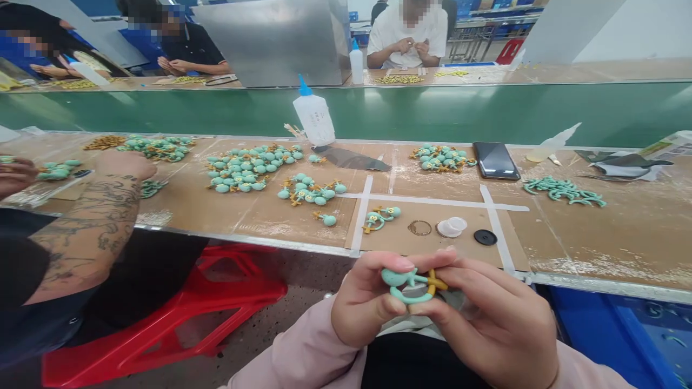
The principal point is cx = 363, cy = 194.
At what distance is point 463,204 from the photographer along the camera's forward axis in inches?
13.33

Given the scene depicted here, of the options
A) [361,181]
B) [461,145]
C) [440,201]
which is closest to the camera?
[440,201]

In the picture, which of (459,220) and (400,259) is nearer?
(400,259)

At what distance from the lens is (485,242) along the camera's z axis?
29.5 cm

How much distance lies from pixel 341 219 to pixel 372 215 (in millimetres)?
69

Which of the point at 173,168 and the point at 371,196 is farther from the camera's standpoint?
the point at 173,168

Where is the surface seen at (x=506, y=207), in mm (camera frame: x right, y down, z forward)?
(281, 34, 336)

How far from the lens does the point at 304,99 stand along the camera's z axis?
0.407m

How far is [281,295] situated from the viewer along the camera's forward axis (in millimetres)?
860

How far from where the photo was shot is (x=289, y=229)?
338mm

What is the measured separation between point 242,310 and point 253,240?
0.670 metres

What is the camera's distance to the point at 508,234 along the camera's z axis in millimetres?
302

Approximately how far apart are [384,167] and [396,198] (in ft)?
0.402

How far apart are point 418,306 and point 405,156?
1.395ft

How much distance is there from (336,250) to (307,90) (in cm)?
46.3

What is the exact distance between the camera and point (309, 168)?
456 mm

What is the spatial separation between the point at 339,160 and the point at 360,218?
22.6 centimetres

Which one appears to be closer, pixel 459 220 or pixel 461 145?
pixel 459 220

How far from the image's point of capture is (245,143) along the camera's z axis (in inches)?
21.77

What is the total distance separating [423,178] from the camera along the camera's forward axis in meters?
0.408

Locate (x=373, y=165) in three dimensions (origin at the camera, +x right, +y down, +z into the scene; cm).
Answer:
(2.4, -9.8, 44.2)

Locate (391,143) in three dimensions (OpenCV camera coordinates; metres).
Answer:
(0.084, -0.200, 0.515)

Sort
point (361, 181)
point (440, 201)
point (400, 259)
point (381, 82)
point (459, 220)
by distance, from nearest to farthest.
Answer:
point (400, 259), point (459, 220), point (440, 201), point (361, 181), point (381, 82)
